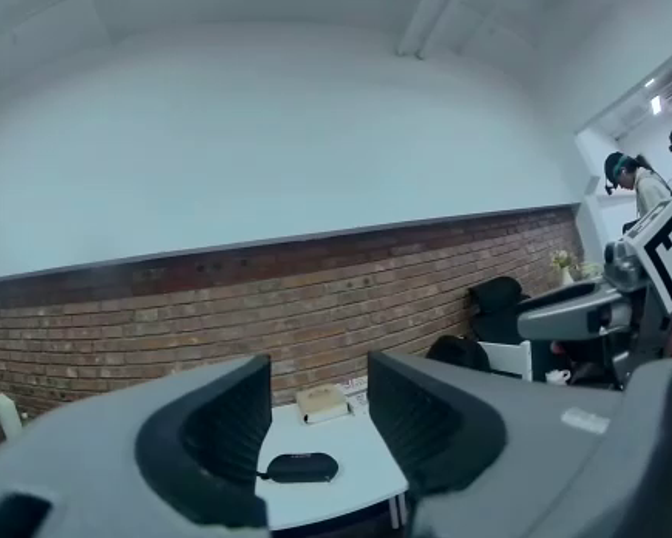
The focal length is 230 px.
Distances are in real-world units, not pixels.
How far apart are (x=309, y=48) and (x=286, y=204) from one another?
1154 mm

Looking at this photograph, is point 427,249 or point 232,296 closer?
point 232,296

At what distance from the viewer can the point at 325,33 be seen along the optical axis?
1.172m

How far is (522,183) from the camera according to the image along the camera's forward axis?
137.5 cm

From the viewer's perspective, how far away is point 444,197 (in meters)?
1.131

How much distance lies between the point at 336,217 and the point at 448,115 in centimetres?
115.4

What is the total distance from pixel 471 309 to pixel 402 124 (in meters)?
1.106

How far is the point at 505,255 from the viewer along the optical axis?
1.380 metres

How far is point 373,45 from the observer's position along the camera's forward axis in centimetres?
126.4

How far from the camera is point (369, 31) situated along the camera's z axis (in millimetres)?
1299

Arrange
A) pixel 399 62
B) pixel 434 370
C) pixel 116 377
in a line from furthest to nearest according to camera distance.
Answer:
1. pixel 399 62
2. pixel 116 377
3. pixel 434 370

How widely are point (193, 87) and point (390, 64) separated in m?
1.292

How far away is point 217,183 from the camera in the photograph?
0.836 metres

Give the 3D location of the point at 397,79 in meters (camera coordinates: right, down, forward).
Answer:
(0.438, -1.231, 1.239)

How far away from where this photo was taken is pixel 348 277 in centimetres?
107.1

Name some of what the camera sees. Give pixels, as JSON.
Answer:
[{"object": "case", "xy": [302, 469]}]

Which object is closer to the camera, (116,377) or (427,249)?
(116,377)

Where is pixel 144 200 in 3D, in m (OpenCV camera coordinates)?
(-0.776, -0.267, 0.740)
